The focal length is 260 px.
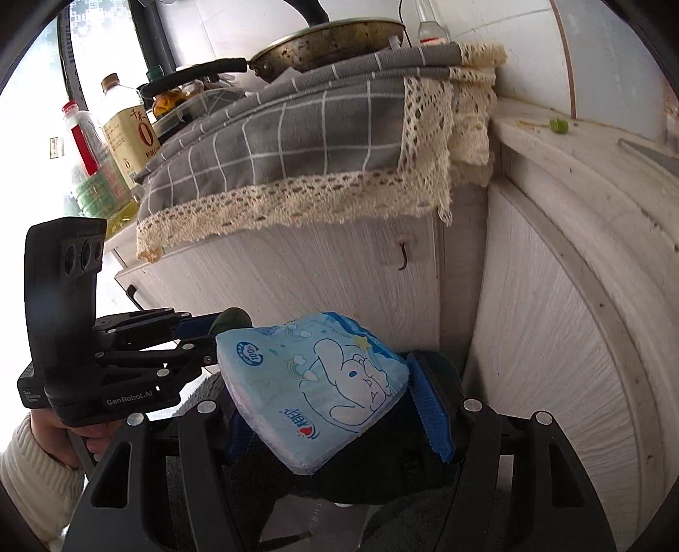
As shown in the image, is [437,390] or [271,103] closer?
[437,390]

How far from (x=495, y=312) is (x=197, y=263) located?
1.224 feet

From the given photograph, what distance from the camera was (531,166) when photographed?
0.136 meters

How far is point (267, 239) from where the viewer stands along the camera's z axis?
272 mm

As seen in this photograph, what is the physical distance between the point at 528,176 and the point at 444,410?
0.600 feet

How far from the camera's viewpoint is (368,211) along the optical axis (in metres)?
0.186

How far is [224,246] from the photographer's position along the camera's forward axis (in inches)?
11.20

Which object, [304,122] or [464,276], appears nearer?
[304,122]

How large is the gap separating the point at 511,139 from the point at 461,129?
3.8 centimetres

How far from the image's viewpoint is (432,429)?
7.6 cm

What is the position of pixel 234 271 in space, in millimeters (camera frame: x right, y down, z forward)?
(-132, -18, 312)

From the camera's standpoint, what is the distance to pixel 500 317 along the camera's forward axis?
0.786 feet

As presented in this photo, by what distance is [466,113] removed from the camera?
14.3cm

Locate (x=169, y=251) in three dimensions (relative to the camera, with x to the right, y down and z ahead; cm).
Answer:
(-23.1, -4.7, 29.9)

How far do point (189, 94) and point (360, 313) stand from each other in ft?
1.619

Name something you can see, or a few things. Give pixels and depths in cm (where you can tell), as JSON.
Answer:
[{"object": "pale tabletop", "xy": [563, 140]}, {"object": "cooking oil bottle", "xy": [125, 140]}, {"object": "grey checked cloth", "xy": [288, 135], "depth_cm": 16.1}, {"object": "red-labelled bottle", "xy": [86, 149]}]

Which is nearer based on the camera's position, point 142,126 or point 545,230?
point 545,230

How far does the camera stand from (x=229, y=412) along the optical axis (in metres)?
0.072
